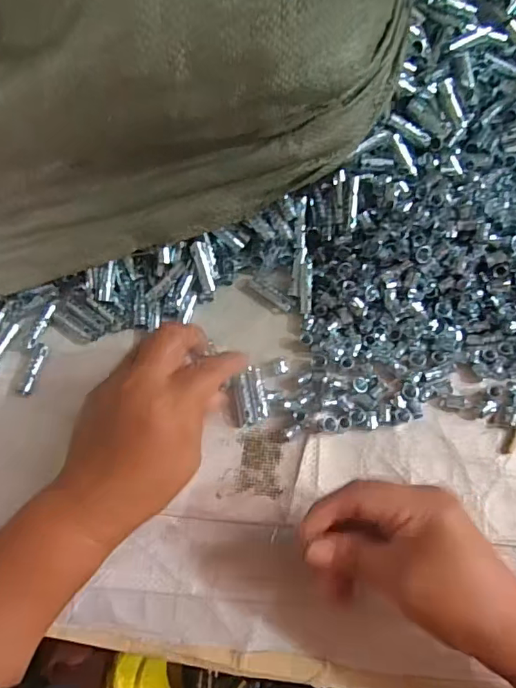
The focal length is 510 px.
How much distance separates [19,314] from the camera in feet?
1.292

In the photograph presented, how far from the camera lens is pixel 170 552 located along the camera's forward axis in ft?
1.092

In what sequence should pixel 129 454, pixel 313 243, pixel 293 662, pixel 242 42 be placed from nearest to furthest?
pixel 242 42 → pixel 129 454 → pixel 293 662 → pixel 313 243

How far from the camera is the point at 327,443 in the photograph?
36.2 centimetres

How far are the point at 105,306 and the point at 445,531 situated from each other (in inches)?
11.07

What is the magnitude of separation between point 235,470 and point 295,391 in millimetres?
71

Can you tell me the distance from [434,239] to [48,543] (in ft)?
1.017

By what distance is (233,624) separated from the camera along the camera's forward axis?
0.320 meters

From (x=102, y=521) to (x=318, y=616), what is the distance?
6.00 inches

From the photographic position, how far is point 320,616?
0.322m

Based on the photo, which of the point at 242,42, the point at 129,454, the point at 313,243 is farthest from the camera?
the point at 313,243

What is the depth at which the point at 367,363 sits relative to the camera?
37.6 centimetres

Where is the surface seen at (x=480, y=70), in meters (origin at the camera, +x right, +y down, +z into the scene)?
(0.185, -0.227, 0.425)

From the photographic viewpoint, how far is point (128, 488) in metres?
0.272

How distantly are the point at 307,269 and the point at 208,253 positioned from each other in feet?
0.252

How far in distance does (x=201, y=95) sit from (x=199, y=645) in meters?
0.319

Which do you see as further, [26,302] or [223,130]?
[26,302]

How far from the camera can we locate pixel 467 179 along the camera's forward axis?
376mm

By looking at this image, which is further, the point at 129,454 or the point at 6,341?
the point at 6,341

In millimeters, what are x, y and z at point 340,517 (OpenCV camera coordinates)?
(45, 94, 278)

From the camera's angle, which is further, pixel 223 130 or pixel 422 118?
pixel 422 118

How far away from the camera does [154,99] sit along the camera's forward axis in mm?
262

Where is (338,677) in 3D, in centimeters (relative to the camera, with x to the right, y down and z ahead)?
(4.9, 20.3, 31.1)
